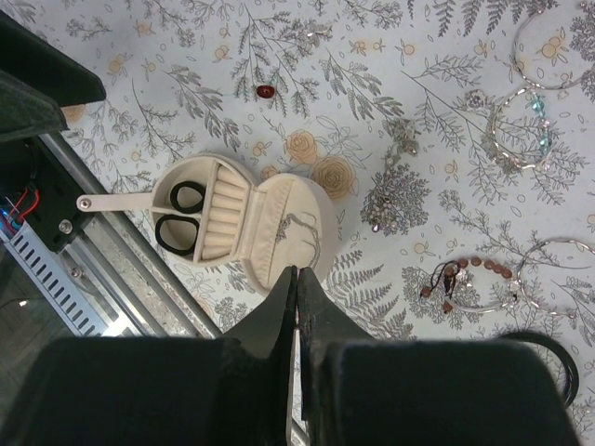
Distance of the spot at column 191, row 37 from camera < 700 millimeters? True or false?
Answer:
true
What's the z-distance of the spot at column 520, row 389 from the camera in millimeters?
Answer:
31
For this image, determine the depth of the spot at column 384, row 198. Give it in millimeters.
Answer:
320
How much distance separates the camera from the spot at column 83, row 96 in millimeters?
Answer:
192
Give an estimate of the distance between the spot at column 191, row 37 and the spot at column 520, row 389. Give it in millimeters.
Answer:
395
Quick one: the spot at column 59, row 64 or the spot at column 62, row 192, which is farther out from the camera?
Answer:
spot at column 62, row 192
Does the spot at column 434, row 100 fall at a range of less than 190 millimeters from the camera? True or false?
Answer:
false
